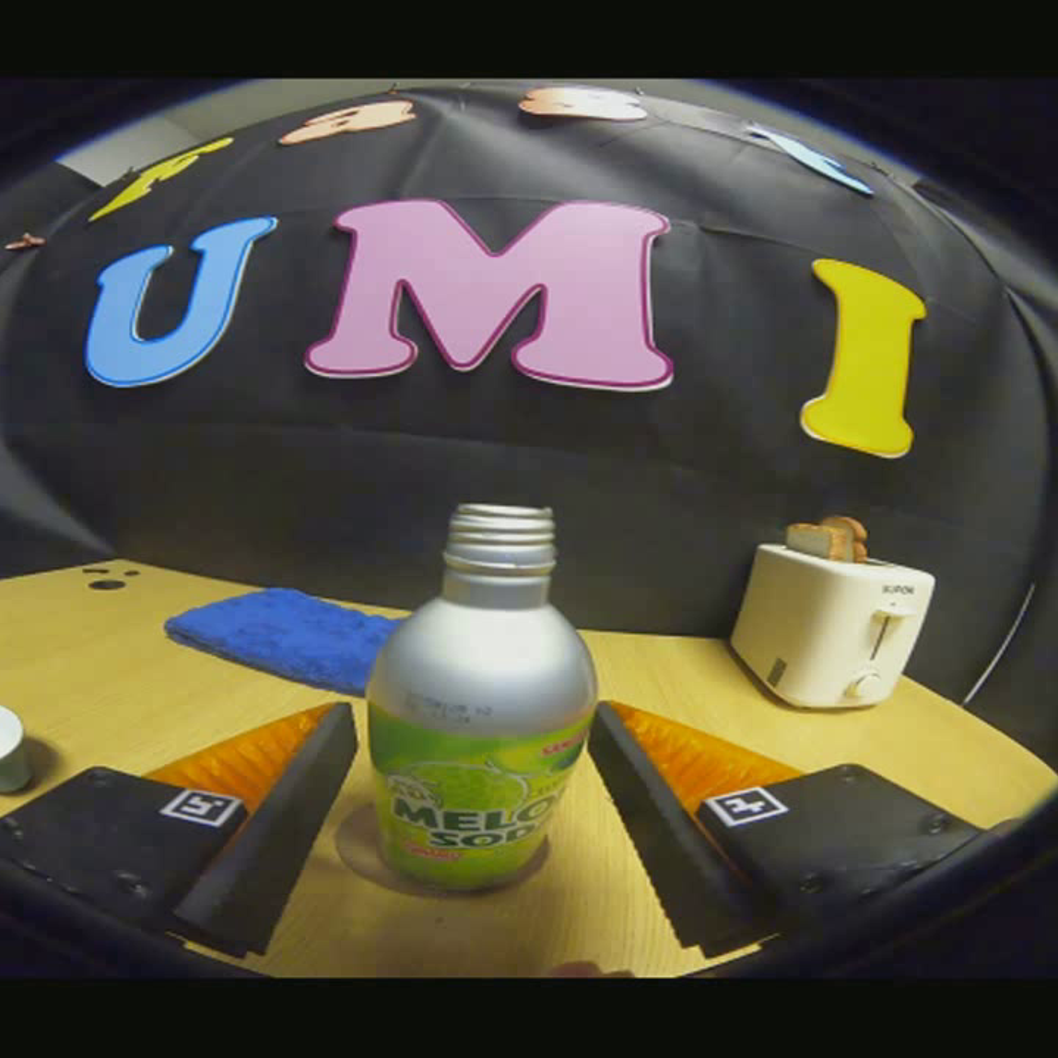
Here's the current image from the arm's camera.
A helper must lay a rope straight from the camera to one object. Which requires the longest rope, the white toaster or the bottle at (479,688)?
the white toaster
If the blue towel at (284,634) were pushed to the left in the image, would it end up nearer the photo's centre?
no
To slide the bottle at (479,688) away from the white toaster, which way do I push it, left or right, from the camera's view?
left
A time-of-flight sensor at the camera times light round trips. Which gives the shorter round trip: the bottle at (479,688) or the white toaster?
the bottle
